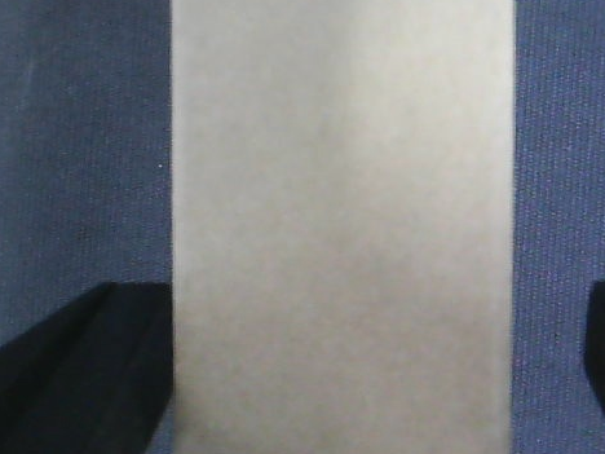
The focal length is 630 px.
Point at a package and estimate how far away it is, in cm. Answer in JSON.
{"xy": [341, 170], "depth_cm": 9.2}
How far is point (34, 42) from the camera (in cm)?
25.0
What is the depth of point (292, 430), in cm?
9.1
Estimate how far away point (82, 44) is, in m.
0.25
